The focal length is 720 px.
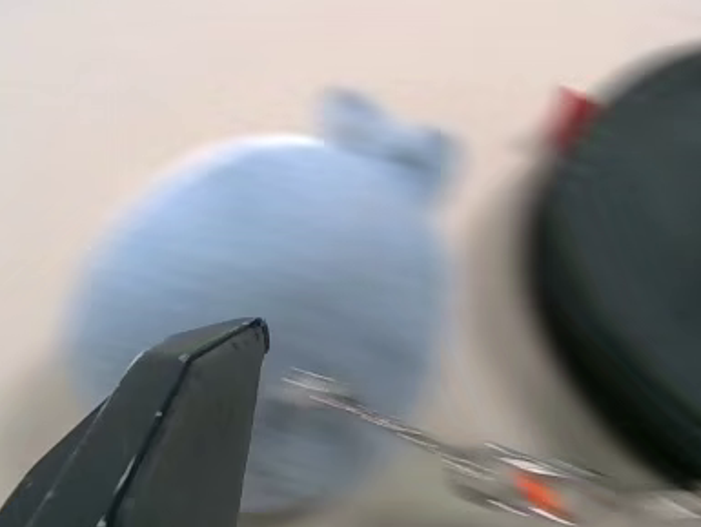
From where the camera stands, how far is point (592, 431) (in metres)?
0.160

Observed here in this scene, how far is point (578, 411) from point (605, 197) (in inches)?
2.62

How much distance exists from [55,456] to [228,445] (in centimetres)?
2.3

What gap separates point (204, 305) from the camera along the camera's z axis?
0.448ft

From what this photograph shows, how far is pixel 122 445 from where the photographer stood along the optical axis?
0.228 feet

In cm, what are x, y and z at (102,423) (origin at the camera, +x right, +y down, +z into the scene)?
(-2.4, 1.6, 7.3)

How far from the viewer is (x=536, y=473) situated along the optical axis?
15.1 cm

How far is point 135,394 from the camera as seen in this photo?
0.076 m

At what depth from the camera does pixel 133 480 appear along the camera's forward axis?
6.6 centimetres

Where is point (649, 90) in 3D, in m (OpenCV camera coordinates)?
(0.099, -0.058, 0.229)

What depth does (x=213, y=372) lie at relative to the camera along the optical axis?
0.085m

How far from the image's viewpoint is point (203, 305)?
13.6 cm

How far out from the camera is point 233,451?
0.092 metres

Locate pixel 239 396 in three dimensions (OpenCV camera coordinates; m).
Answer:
(-0.014, 0.017, 0.096)
